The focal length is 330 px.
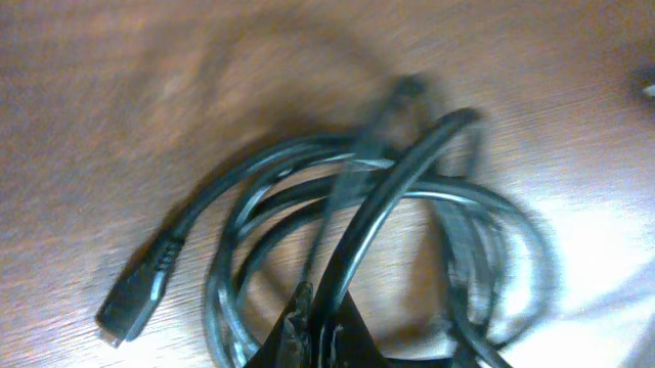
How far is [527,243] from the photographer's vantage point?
0.491ft

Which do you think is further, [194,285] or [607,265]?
[607,265]

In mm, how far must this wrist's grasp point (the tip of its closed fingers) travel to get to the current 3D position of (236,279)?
45

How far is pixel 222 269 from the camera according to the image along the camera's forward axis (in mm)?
120

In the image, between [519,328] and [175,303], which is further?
[519,328]

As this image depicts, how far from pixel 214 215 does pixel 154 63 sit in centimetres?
5.3

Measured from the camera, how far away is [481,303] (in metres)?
0.150

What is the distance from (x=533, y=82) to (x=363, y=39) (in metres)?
0.072

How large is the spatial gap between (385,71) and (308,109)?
0.031m

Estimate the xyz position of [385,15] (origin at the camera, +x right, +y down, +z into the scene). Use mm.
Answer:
(20, -59, 114)

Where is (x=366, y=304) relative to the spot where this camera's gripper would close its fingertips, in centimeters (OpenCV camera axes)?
(1.7, 1.7, 4.5)

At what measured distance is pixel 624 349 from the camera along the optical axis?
0.590 ft

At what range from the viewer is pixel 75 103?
0.336ft

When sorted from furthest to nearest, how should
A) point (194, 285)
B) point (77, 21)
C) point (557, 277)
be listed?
point (557, 277)
point (194, 285)
point (77, 21)

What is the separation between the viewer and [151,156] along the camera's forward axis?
11.0cm

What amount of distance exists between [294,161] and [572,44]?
120 mm

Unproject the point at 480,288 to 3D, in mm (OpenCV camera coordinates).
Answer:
(68, 47, 148)

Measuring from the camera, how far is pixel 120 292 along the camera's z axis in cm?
11.7

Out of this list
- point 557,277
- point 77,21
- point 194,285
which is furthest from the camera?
point 557,277

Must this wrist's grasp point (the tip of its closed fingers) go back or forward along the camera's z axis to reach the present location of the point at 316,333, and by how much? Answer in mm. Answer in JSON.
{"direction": "back", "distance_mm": 24}

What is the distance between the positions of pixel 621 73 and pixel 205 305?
19.4 cm

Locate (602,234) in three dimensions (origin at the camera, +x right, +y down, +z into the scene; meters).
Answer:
(0.131, 0.024, 0.157)

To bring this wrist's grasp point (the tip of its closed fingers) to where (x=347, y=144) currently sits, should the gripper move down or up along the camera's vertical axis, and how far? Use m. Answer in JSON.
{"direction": "up", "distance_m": 0.048}

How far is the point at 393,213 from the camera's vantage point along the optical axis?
0.132 meters

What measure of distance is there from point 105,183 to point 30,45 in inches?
1.76

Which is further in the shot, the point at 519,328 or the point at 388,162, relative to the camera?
the point at 519,328

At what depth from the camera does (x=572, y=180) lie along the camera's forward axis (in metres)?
0.147
